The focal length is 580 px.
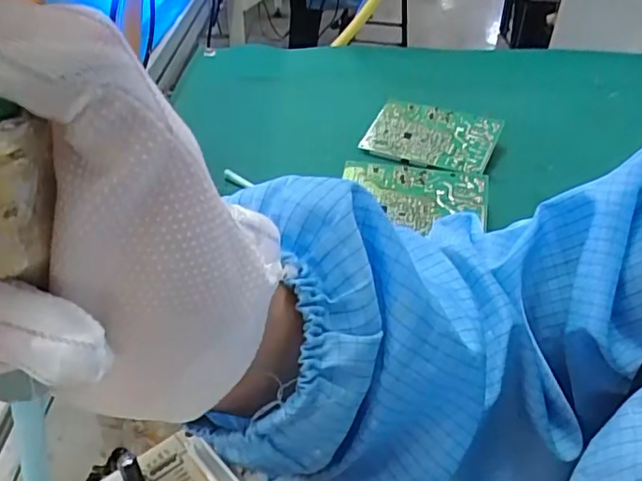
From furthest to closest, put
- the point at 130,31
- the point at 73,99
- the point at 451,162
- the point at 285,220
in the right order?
the point at 130,31, the point at 451,162, the point at 285,220, the point at 73,99

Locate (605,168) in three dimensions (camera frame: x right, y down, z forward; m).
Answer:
(0.381, -0.097, 0.790)

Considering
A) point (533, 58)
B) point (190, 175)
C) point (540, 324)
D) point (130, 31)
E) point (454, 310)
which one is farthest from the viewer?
point (533, 58)

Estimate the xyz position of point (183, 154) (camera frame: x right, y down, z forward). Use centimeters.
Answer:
(-3.0, -1.9, 12.4)

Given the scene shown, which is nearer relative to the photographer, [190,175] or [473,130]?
[190,175]

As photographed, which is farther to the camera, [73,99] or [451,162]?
[451,162]

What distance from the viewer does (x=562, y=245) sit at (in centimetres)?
27.1

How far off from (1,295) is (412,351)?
12.3 centimetres

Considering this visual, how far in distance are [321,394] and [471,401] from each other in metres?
0.06

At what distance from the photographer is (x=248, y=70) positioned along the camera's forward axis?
881 millimetres

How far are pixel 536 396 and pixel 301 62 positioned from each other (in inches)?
27.83

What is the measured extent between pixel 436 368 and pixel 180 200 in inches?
4.29

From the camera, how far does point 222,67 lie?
0.88 metres

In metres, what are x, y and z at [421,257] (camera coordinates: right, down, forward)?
(0.042, 0.007, 0.246)

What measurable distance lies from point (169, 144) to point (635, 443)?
192mm

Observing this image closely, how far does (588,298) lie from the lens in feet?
0.79

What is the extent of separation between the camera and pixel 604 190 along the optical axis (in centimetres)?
24.8

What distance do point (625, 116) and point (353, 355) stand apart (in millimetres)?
793

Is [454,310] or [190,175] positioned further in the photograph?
[454,310]

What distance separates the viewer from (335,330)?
178 mm

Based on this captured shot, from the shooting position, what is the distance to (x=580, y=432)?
27.6 cm

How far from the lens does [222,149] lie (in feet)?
3.22

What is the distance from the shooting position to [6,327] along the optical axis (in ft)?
0.39
